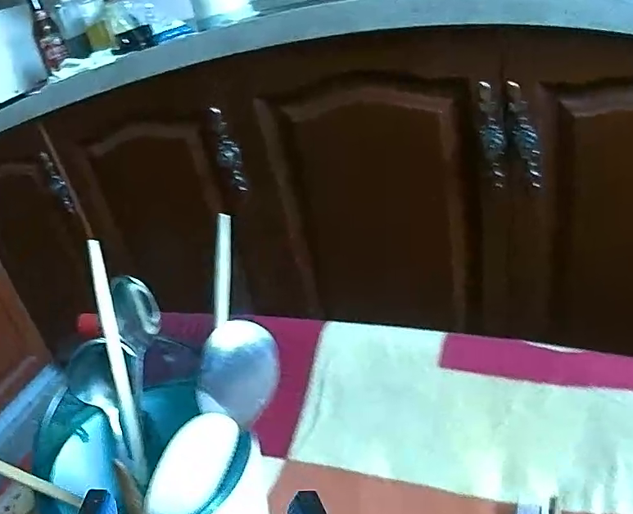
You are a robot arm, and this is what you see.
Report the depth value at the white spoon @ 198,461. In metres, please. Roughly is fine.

0.19 m

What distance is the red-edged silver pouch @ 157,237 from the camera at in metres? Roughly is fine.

not in frame

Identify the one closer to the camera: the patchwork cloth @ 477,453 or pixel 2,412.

the patchwork cloth @ 477,453

